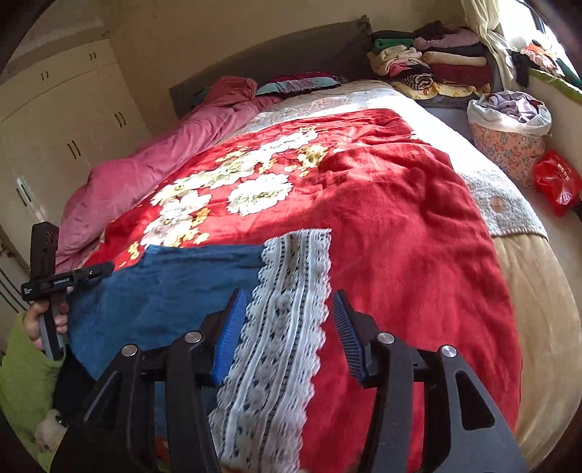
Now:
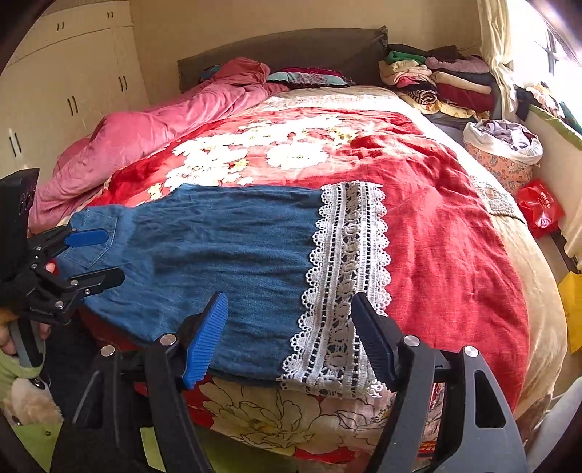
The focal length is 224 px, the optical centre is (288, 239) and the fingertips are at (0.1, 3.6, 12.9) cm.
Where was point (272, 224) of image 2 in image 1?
[211, 293]
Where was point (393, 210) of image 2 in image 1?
[345, 271]
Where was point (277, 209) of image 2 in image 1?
[217, 274]
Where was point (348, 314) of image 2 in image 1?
[261, 401]
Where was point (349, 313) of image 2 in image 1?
[262, 400]
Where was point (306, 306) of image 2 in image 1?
[224, 381]
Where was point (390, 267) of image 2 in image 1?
[322, 351]
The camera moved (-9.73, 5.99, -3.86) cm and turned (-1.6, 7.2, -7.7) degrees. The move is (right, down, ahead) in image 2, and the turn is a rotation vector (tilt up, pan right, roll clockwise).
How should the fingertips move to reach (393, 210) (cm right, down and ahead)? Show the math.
Same point in image 1: (345, 271)
Lens distortion: too large to triangulate
Depth ≈ 23.4 cm
Right of the camera ≈ 11.9 cm
Down from the camera ≈ -3.3 cm
Offset = (right, down, depth) - fingertips = (11.9, -3.3, 23.4) - (0.1, 3.6, 12.9) = (11.8, -6.9, 10.5) cm
If I closed now, would that point be between the fingertips? no
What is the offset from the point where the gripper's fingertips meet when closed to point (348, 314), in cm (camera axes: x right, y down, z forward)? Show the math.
Same point in image 1: (261, 401)
Lens distortion: too large to triangulate
Depth ≈ 14.4 cm
Right of the camera ≈ 4.1 cm
Down from the camera ≈ 5.1 cm
Offset = (right, down, depth) - fingertips = (4.1, 5.1, 14.4) - (0.1, 3.6, 12.9) = (4.0, 1.5, 1.5) cm
If I closed now, would that point be between the fingertips? maybe
